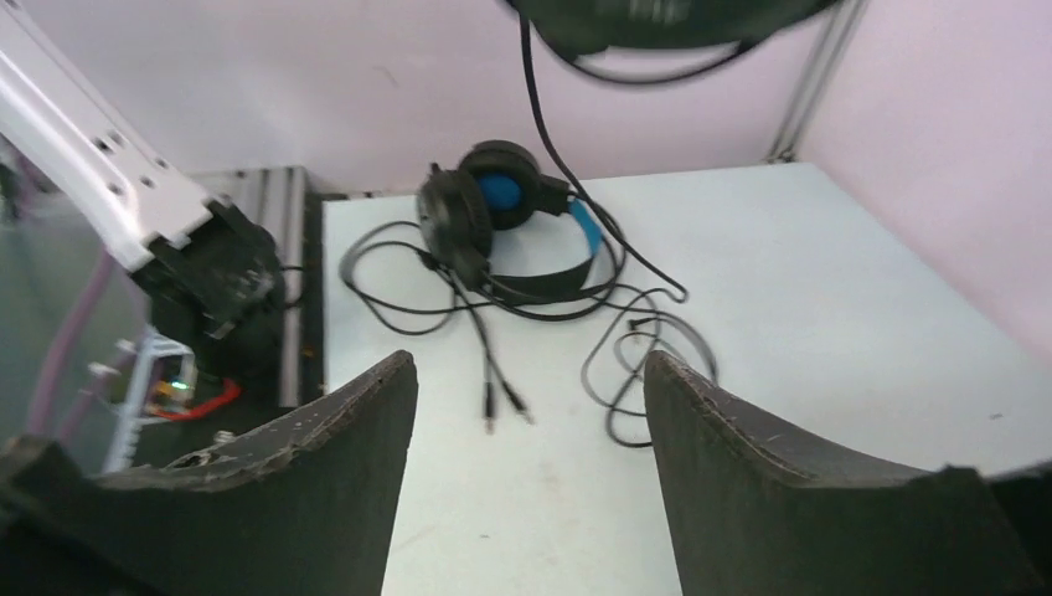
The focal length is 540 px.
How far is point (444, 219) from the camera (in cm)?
51.5
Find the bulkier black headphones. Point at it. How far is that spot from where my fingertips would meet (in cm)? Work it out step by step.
Where the fingertips would meet: pixel (527, 363), depth: about 14.9 cm
Bulkier black headphones: pixel (480, 198), depth: about 52.1 cm
Ahead = object depth - fingertip depth = 52.1 - 14.9 = 37.2 cm
Right of the fingertips: about -4.8 cm
Down from the fingertips: about -11.6 cm
Distance = sqrt(ahead^2 + right^2 + down^2) = sqrt(37.2^2 + (-4.8)^2 + (-11.6)^2) = 39.3 cm
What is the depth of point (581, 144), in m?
0.772
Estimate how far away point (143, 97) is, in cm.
58.6
